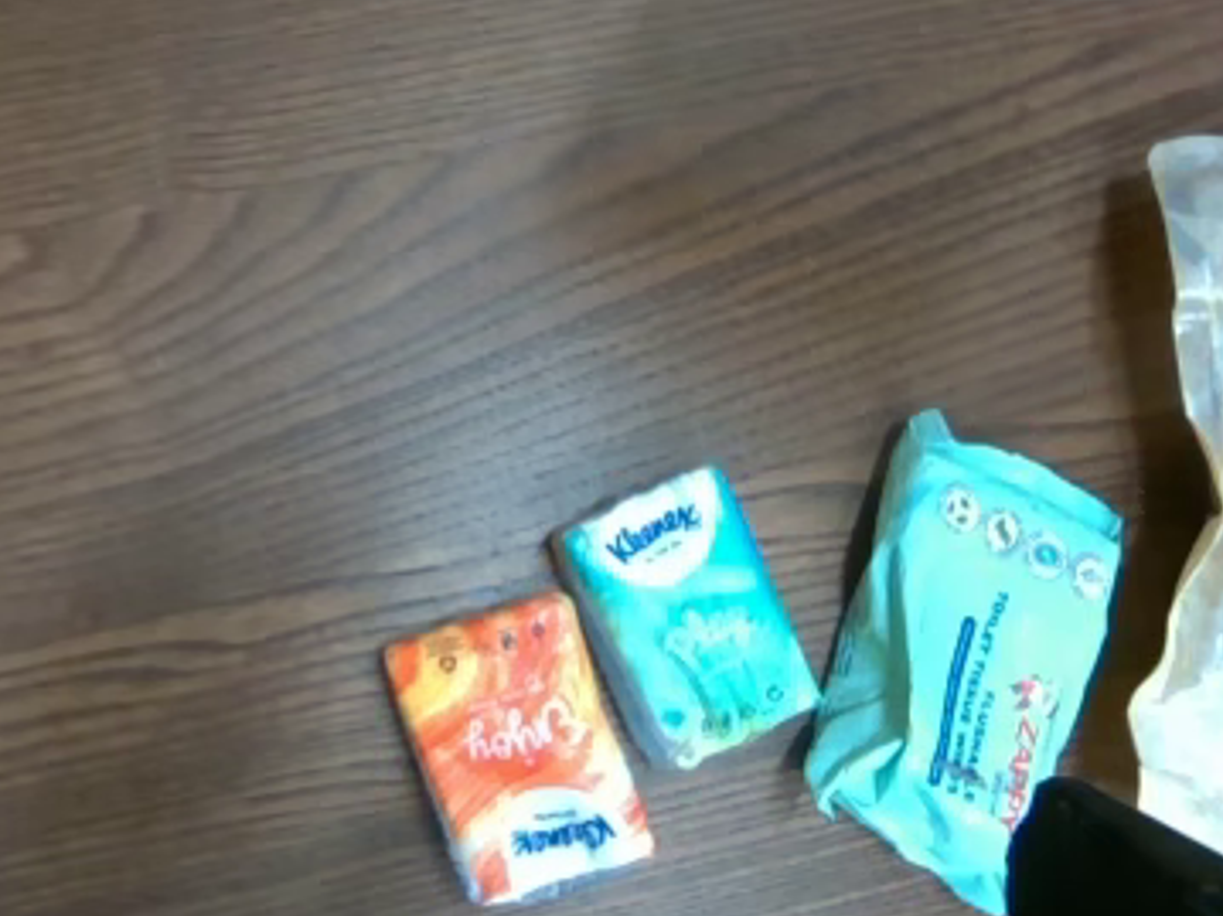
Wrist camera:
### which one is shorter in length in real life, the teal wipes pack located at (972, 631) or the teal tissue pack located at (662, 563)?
The teal tissue pack

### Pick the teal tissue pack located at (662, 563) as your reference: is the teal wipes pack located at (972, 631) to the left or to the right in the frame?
Right

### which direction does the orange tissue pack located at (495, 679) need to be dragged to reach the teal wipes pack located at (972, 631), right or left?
Right

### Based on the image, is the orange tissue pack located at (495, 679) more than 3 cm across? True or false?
True

